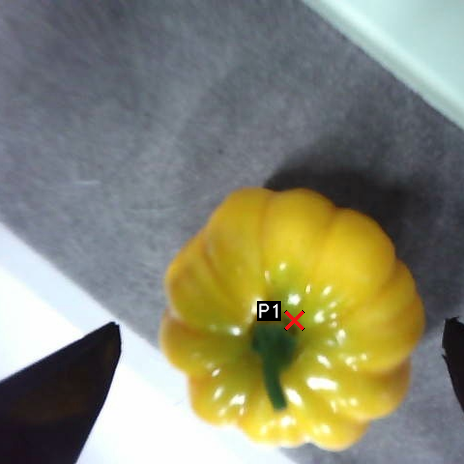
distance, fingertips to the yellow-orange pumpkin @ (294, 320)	0.007 metres
